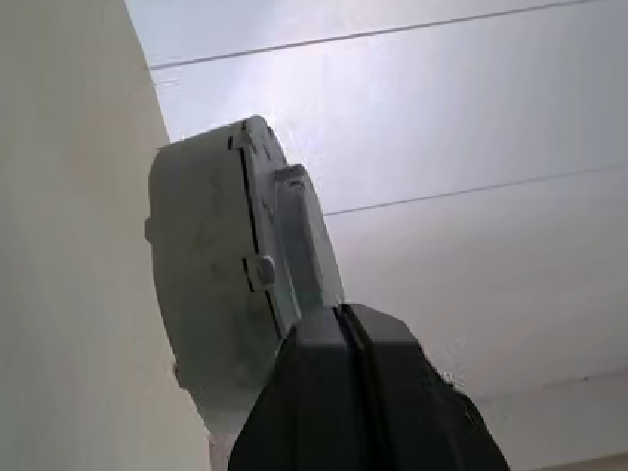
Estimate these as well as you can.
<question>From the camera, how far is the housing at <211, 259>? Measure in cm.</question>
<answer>Approx. 11.0 centimeters</answer>
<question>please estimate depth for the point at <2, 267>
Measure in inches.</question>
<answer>Approx. 9.2 inches</answer>
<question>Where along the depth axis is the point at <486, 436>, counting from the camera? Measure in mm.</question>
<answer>Approx. 67 millimeters</answer>
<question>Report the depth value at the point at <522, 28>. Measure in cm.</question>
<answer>Approx. 86.7 centimeters</answer>
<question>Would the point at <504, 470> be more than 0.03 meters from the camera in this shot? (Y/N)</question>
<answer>Y</answer>
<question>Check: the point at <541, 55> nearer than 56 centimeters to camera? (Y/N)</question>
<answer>N</answer>
